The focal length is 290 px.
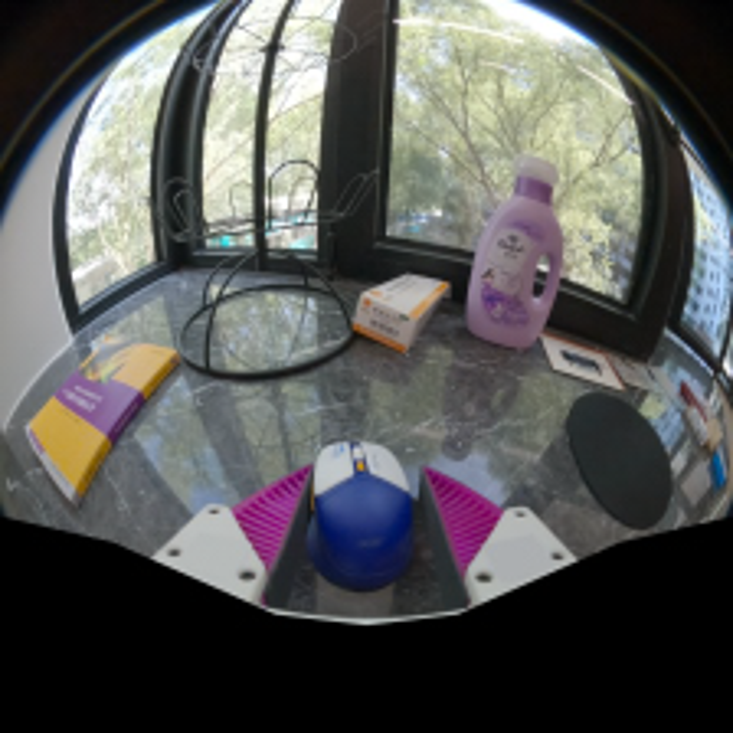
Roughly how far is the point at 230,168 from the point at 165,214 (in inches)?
8.13

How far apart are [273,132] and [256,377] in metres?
0.517

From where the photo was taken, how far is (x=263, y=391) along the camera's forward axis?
275 mm

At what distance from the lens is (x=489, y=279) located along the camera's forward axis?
13.35 inches

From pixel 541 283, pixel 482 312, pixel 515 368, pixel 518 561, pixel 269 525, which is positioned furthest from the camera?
pixel 541 283

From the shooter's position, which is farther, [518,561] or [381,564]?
[381,564]

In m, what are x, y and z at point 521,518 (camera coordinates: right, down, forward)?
(0.062, 0.062, 0.090)

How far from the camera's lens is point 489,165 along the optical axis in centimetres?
36.6

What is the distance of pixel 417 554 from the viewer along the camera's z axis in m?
0.155

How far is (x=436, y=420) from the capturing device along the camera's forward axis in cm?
25.8

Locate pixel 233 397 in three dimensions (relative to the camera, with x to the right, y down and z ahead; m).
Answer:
(-0.132, 0.032, 0.263)

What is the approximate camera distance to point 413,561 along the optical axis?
0.151 meters

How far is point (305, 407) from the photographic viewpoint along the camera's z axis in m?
0.260

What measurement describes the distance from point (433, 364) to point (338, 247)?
28.9 centimetres

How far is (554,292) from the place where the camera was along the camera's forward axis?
0.333m

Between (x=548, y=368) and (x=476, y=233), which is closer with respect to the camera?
(x=548, y=368)

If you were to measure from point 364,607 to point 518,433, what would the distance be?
20.8 cm

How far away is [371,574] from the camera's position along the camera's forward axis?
0.115 m

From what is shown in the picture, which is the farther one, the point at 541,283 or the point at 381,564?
the point at 541,283

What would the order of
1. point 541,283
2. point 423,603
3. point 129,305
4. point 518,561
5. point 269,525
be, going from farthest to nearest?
1. point 129,305
2. point 541,283
3. point 423,603
4. point 269,525
5. point 518,561

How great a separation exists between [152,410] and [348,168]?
0.445 meters

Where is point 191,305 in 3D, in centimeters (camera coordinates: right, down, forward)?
(-31.1, -10.6, 43.1)

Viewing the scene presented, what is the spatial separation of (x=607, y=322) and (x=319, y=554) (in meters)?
0.579
